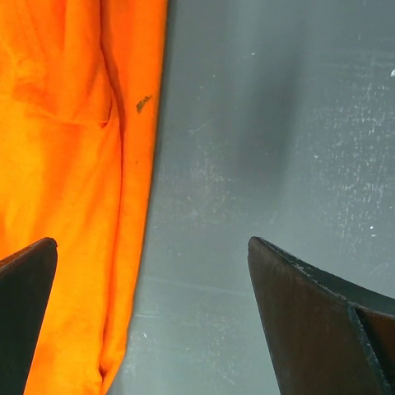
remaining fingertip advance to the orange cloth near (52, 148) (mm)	83
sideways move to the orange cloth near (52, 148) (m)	0.067 left
